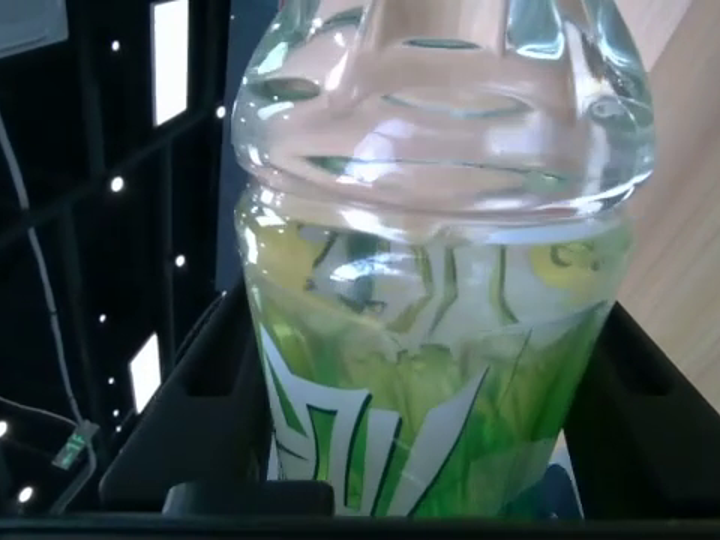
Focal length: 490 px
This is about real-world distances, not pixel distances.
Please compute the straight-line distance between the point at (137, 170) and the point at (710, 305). around 3.6 metres
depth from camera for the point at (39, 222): around 2.9 metres
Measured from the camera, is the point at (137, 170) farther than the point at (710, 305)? yep
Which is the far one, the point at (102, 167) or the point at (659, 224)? the point at (102, 167)
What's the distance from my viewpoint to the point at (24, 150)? around 2.7 metres
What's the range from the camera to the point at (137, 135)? around 3.2 metres
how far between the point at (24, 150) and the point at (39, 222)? around 0.4 metres
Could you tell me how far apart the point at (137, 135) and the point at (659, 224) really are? around 3.5 metres
